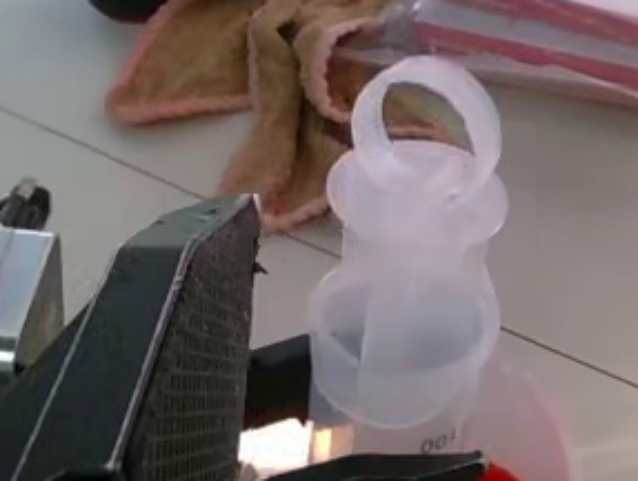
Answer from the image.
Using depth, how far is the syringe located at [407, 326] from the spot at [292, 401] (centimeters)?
The distance of the syringe located at [407, 326] from the spot at [292, 401] is about 5.7 centimeters.

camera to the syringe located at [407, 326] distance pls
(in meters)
The camera sees the syringe located at [407, 326] at a depth of 0.180 meters.

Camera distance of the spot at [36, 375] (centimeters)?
The z-distance from the camera to the spot at [36, 375] is 6.8 centimeters.

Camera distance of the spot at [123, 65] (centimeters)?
In this image, the depth of the spot at [123, 65] is roughly 58.5 centimeters.

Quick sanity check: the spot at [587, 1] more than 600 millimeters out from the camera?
No.

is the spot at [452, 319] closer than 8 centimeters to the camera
No.

